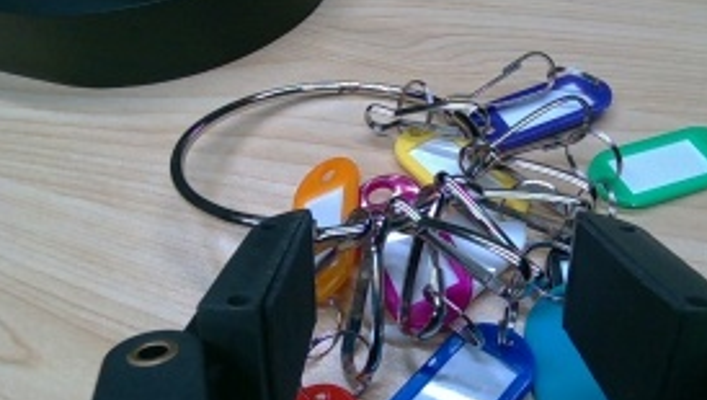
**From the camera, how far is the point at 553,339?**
12.0 centimetres

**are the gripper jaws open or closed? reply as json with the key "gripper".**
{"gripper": "open"}

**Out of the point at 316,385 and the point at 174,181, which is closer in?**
the point at 316,385

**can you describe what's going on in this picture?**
a bunch of colourful plastic key tags with metal clips is attached to a big metal ring. the two dark jaws of a gripper reach in from the bottom of the view, on either side of the bunch. part of a dark rounded object shows at the top left.

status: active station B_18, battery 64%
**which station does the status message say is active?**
the active station is B_18.

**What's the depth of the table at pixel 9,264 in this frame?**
16.7 centimetres

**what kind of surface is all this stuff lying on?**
it's a light surface with a wood grain look.

